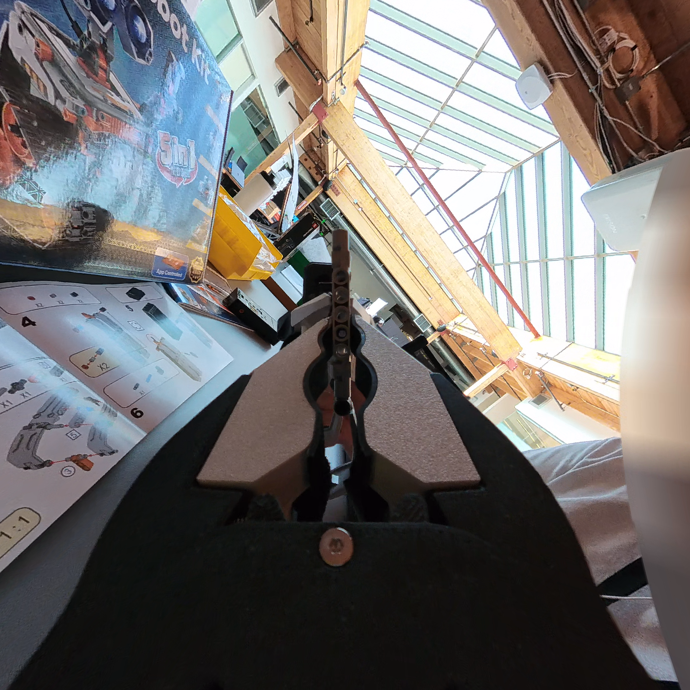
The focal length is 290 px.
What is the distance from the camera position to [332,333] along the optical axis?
12.3 cm

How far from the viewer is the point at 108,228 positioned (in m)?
0.210

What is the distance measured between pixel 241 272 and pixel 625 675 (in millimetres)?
612

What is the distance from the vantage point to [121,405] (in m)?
0.186

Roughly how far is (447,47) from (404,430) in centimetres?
686.0

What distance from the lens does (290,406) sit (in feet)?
0.273

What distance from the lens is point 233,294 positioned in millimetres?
488

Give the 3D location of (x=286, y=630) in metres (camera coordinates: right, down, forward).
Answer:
(-0.008, 0.041, 0.041)

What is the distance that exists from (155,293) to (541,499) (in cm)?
37.2

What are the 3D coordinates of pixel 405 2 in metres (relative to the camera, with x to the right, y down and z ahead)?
(0.892, -5.043, 4.265)

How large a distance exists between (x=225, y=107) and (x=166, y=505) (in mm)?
404

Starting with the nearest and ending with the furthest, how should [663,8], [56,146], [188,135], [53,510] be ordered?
[53,510]
[56,146]
[188,135]
[663,8]

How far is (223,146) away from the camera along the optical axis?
33.1 cm

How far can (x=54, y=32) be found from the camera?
0.497 feet

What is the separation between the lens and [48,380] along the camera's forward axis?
14.7 centimetres

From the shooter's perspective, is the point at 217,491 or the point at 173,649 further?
the point at 217,491

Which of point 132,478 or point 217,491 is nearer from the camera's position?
point 217,491
